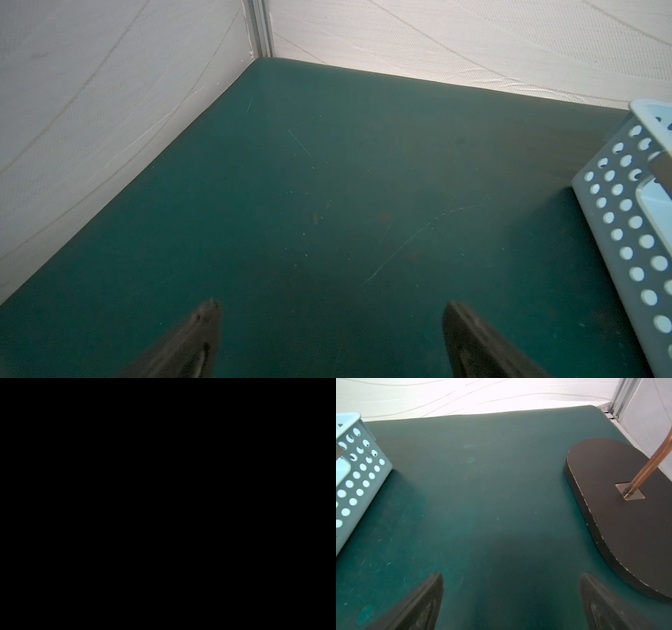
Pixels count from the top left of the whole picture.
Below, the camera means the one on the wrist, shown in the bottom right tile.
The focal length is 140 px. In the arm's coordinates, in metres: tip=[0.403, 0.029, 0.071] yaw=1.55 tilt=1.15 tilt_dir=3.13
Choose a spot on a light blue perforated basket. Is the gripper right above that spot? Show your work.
Light blue perforated basket: at (345, 483)
Going straight down, the gripper lands at: (511, 595)
Gap right in the image ≈ -0.203 m
Gap up in the image ≈ 0.103 m
Image right, in the arm's axes = (cos(yaw), sin(yaw)) = (cos(1.55), sin(1.55)) = (0.021, 1.000)
Image up, in the arm's axes = (-sin(yaw), cos(yaw)) = (-1.000, 0.021)
Move = gap right × image right + gap up × image up = -0.203 × (0.021, 1.000) + 0.103 × (-1.000, 0.021) = (-0.107, -0.201) m
New position = tip + move = (0.403, 0.029) + (-0.107, -0.201) = (0.296, -0.172) m
Distance to move = √((-0.107)² + (-0.201)²) = 0.228 m
Lined up (within 0.02 m)? 0.228 ≥ 0.02, so no
